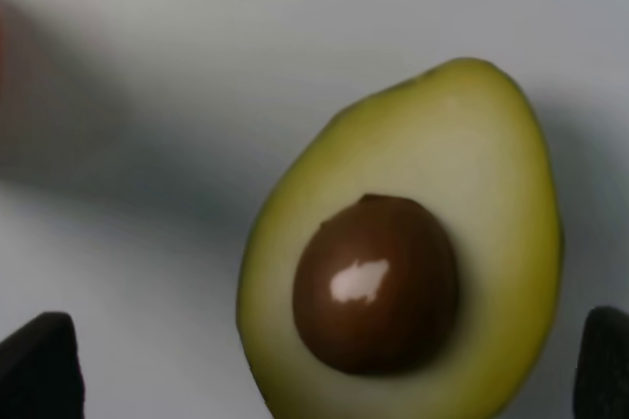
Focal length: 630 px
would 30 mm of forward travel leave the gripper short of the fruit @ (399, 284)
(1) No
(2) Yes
1
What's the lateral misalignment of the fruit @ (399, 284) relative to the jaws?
Right by 15 mm.
